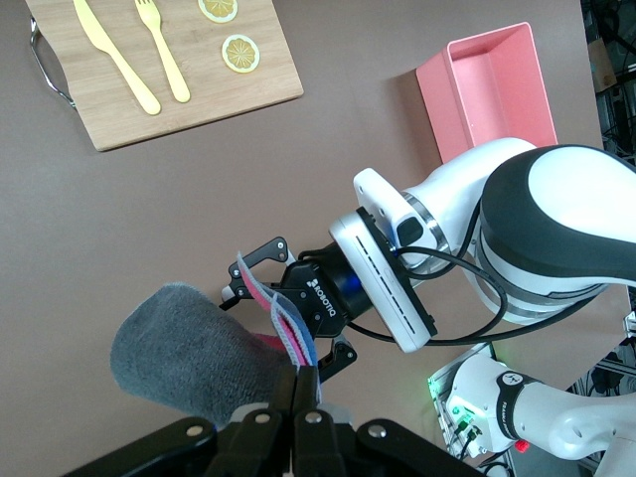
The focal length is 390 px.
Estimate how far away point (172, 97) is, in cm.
56.0
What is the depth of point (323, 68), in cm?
68.6
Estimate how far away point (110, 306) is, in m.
0.546
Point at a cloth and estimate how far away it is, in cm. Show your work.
Position in the image: (190, 348)
Opposite edges: (165, 404), (229, 315)
Size in pixels = √((229 − 165)² + (404 − 315)²) = 110 px
Physical size ≈ 5.6 cm
Depth = focal length × physical size / size in pixels = 390 × 5.6 / 110 = 19.9 cm
